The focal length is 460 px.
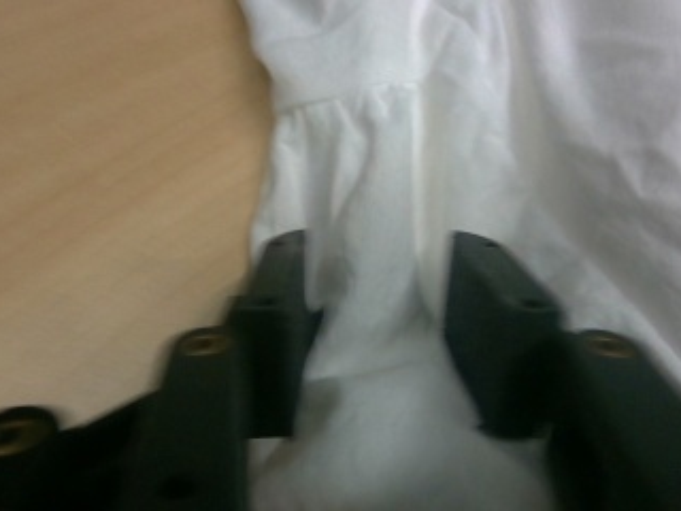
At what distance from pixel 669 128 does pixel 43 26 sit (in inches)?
9.40

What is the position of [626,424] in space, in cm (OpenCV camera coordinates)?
(4.1, 2.4, 6.5)

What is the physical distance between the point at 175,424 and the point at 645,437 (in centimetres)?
6.5

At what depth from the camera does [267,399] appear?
3.17 inches

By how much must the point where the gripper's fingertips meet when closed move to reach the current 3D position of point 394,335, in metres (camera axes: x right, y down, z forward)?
(0.007, 0.015, 0.019)

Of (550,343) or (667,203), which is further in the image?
(667,203)

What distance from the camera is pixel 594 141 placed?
7.21 inches

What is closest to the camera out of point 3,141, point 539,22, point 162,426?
point 162,426

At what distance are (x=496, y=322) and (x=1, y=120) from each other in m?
0.156

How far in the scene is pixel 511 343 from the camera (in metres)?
0.079

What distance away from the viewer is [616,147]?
183 millimetres

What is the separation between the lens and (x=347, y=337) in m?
0.129

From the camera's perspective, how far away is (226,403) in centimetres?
6.7

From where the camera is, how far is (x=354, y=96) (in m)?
0.162

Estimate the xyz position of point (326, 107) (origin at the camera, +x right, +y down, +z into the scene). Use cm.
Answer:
(-0.5, -5.2, 16.2)

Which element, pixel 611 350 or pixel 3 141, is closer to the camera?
pixel 611 350

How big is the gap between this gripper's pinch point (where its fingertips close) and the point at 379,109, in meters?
0.072

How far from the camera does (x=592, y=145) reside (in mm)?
183

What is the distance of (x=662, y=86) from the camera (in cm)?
19.2

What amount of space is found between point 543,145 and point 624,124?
3.7 cm

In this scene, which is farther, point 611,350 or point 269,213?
point 269,213

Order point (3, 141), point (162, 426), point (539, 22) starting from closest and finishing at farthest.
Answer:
point (162, 426) → point (3, 141) → point (539, 22)

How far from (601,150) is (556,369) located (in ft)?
0.456

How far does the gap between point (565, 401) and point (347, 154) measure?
0.101 m

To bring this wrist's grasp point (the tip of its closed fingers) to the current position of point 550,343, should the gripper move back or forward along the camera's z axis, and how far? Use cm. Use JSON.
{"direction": "back", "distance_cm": 3.5}

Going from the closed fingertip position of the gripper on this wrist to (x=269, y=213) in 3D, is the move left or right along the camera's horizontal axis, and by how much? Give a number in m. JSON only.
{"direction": "left", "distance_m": 0.032}

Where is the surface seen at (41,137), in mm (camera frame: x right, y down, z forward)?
(-95, -37, 144)
